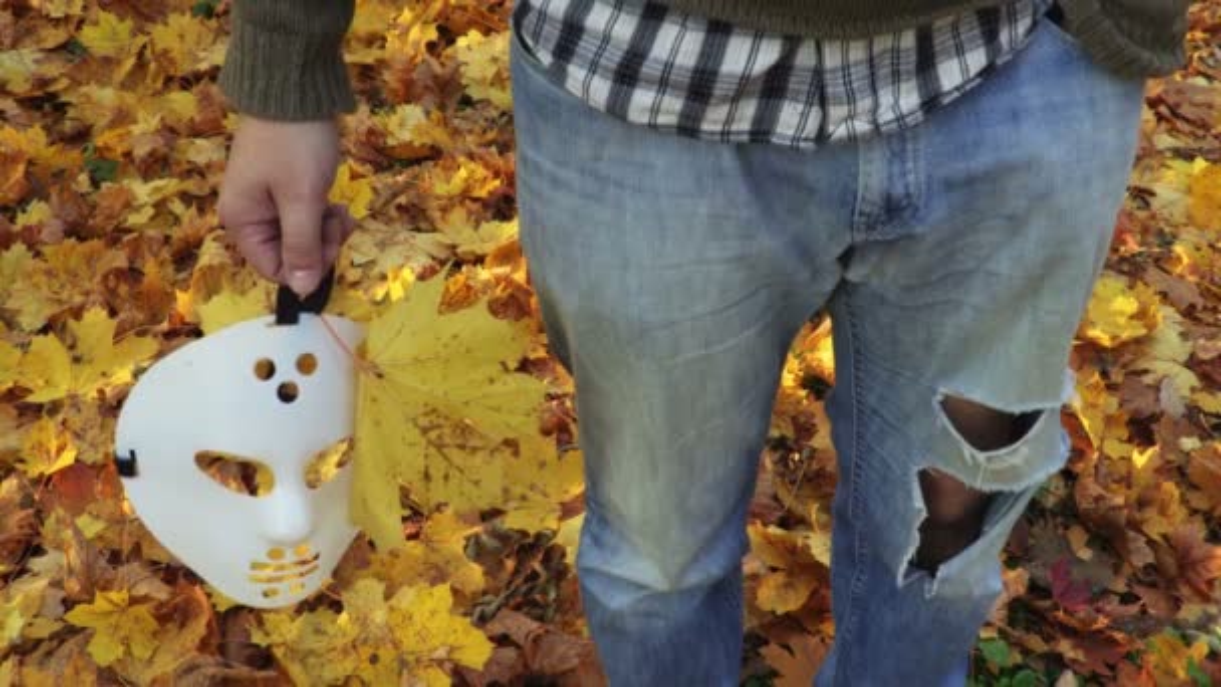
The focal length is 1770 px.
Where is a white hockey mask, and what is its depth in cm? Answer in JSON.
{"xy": [256, 428], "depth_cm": 126.5}
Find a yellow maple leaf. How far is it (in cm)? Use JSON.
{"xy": [442, 412], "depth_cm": 133.5}
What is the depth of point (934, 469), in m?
1.169
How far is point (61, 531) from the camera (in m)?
1.645
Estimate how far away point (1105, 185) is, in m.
1.075
